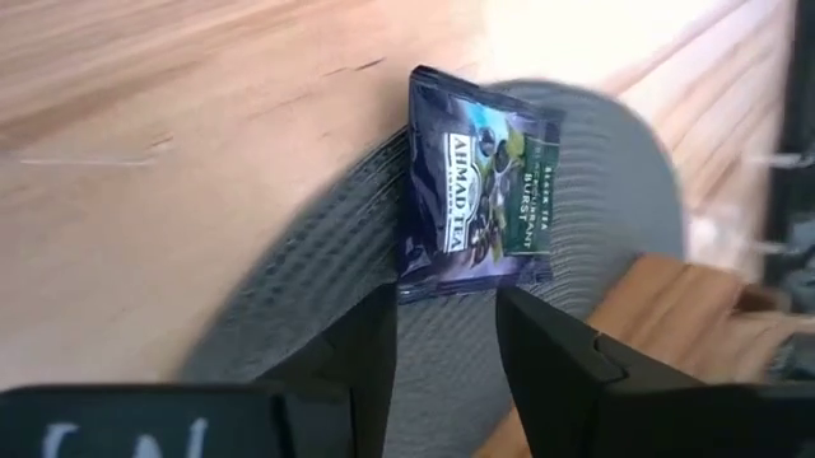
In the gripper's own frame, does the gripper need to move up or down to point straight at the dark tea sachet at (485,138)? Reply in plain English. You'd move up.
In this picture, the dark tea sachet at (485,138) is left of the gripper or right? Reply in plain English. Right, judging by the image.
